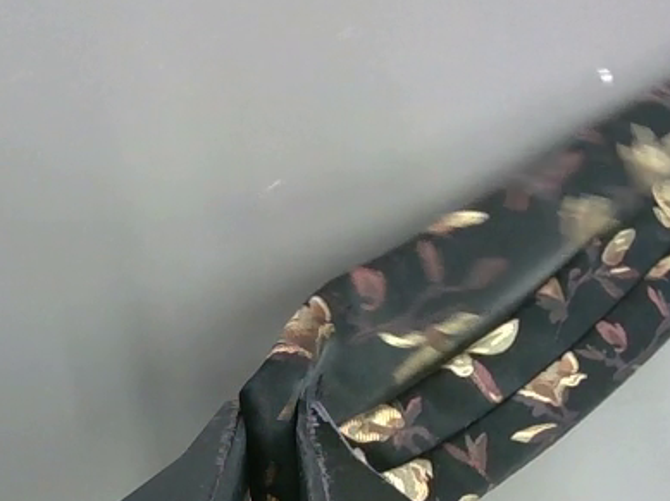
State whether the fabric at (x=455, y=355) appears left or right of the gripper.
Right
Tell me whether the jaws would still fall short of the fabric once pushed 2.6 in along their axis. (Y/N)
N
